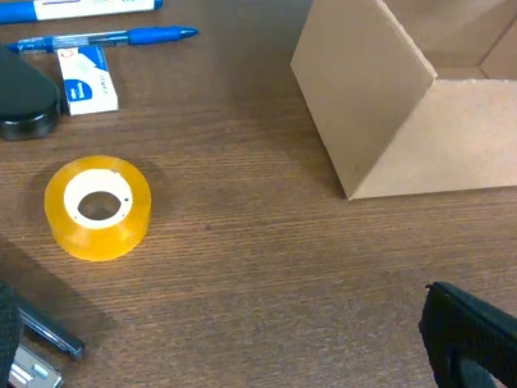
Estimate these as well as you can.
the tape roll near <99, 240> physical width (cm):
5
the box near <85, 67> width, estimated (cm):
3
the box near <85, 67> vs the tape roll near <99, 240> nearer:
tape roll
